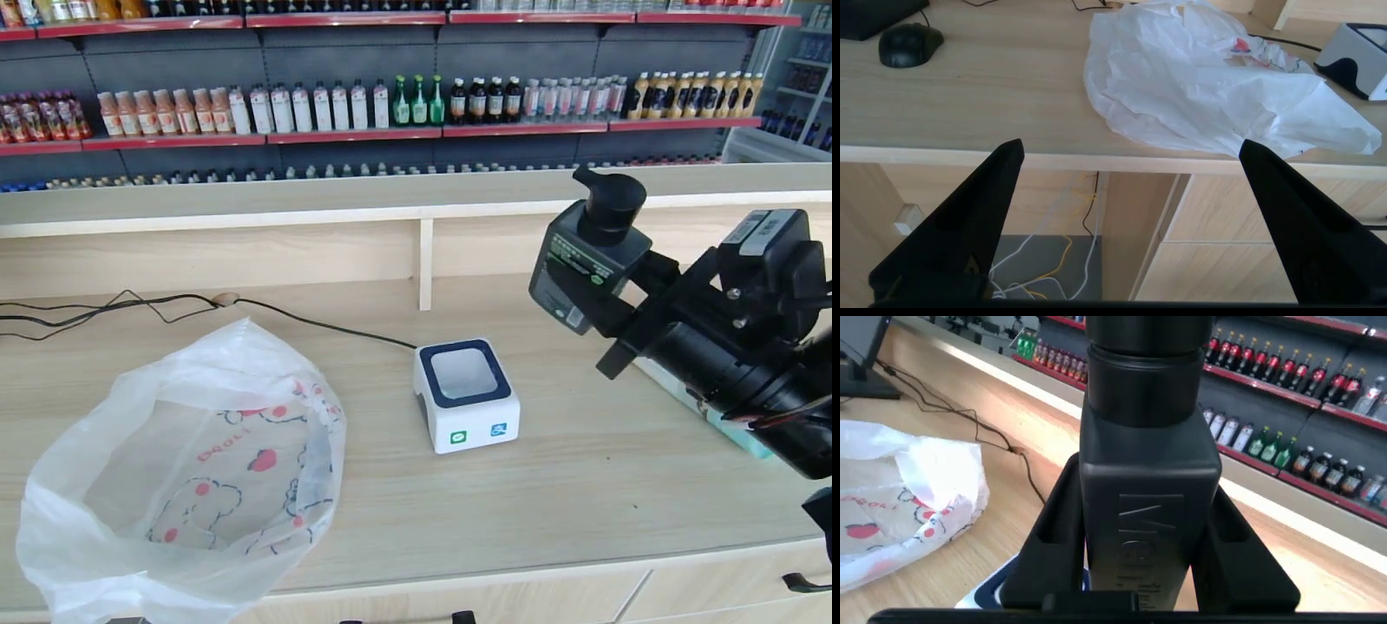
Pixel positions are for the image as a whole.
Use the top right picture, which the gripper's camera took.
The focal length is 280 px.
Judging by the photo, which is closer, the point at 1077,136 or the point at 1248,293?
the point at 1077,136

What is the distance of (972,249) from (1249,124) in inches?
8.80

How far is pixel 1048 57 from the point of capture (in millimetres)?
398

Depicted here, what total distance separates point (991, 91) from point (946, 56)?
0.109 meters

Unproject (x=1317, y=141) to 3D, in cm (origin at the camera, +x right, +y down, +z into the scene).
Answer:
(16.8, -1.5, 23.0)

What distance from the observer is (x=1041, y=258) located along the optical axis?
3.804 ft

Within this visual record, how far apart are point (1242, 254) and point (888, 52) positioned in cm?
55.9

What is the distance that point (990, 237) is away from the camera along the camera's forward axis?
0.305 ft

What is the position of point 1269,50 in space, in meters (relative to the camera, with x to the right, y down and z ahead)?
(0.220, -0.153, 0.395)

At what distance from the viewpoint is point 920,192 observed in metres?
1.010

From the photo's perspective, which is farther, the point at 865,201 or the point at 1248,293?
the point at 865,201

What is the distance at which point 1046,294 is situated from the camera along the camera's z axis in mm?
1078

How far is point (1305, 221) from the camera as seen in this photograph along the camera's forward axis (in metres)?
0.087

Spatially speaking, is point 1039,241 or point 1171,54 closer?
point 1171,54

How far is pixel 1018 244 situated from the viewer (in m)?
1.189

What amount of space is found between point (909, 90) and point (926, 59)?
0.065 meters

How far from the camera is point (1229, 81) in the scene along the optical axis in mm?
204
